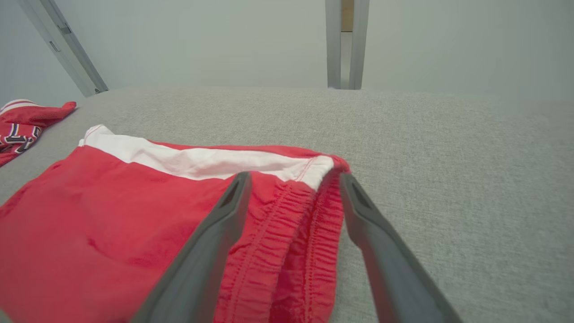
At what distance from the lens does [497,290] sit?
11.3 centimetres

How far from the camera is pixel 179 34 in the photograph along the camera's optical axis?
677mm

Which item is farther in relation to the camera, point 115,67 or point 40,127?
point 115,67

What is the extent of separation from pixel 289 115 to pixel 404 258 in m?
0.231

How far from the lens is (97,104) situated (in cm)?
41.8

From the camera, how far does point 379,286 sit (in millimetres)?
64

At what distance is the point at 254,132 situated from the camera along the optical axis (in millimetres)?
254

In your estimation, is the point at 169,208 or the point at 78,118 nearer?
the point at 169,208

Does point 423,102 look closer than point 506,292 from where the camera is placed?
No

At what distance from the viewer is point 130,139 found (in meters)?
0.241

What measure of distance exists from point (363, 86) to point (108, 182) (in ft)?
1.946

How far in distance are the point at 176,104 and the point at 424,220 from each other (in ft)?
1.194

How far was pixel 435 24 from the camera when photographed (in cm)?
46.6

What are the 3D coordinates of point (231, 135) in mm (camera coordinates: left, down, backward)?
(63, -29, -254)

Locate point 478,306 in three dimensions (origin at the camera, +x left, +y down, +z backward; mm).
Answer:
(-99, 76, -109)

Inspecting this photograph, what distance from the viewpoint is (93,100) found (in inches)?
17.77

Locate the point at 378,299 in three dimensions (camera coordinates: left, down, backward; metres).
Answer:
(-0.027, 0.041, -0.064)

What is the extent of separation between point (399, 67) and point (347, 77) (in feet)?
0.435

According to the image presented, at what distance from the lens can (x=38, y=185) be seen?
208 millimetres

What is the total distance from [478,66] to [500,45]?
53mm

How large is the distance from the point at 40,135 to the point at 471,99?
65.5cm

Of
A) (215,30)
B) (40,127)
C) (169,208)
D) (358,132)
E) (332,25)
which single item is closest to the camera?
(169,208)

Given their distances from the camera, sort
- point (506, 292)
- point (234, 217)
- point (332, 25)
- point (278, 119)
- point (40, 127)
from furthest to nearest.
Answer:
point (332, 25) → point (40, 127) → point (278, 119) → point (506, 292) → point (234, 217)
